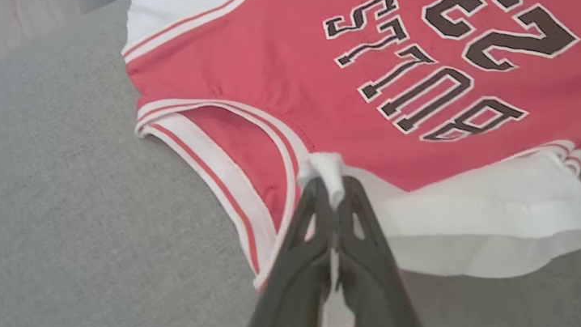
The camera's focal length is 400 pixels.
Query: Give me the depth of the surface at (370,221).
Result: 8.5 centimetres
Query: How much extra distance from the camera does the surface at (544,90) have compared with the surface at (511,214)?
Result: 12.4 centimetres
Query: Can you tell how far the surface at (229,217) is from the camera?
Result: 24.0 centimetres
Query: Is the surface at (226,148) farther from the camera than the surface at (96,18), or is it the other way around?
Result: The surface at (96,18)
